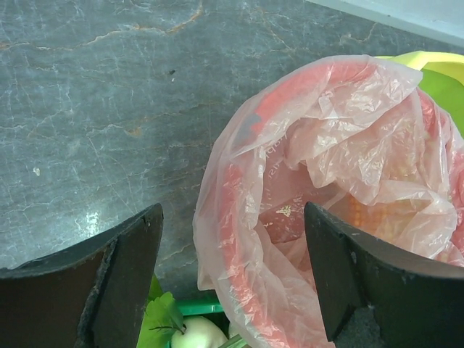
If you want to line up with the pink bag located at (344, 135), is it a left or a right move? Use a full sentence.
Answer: To line up with the pink bag located at (344, 135), the gripper must shift right.
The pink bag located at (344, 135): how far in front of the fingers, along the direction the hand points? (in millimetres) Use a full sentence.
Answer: The forward distance from the fingertips along the tool axis to the pink bag located at (344, 135) is 112 millimetres.
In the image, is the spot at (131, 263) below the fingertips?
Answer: Yes.
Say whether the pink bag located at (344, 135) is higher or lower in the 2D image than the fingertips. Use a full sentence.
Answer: The pink bag located at (344, 135) is higher in the 2D image.
